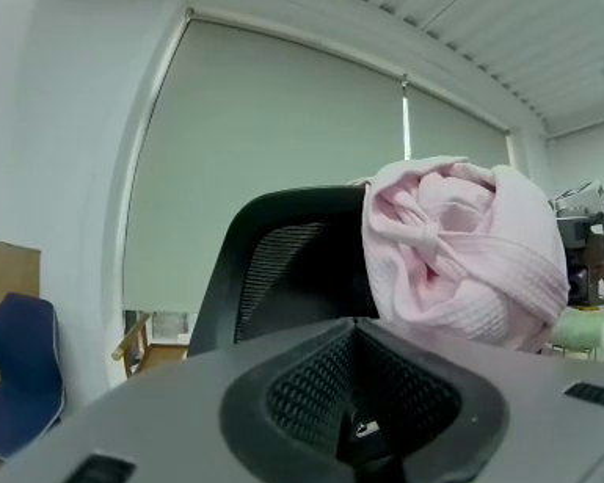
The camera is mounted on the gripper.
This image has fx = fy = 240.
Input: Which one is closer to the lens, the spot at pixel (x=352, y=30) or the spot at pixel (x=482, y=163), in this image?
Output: the spot at pixel (x=352, y=30)
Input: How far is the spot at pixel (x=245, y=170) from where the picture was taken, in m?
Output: 1.3 metres
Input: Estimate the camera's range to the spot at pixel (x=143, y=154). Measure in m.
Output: 1.2 metres
